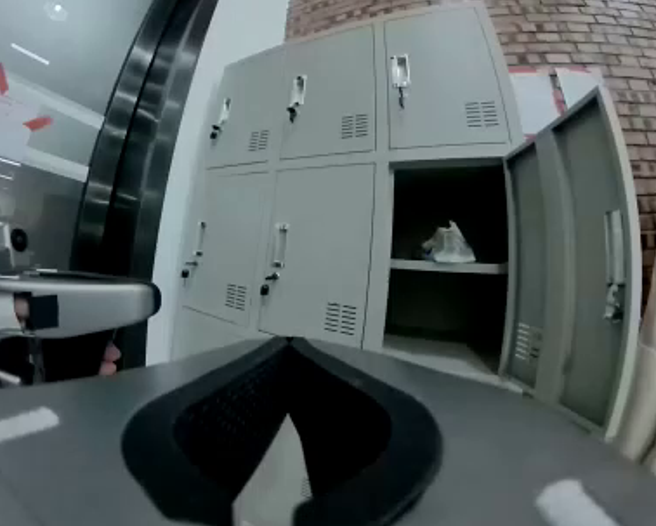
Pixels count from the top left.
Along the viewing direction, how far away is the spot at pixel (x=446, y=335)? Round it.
79 cm
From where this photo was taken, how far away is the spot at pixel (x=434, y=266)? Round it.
55 cm
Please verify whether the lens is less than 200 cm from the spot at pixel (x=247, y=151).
yep
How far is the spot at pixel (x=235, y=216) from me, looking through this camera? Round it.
70 cm
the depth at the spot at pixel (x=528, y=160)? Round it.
40 cm
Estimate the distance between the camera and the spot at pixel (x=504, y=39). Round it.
76 cm
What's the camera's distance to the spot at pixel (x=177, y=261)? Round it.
76 cm
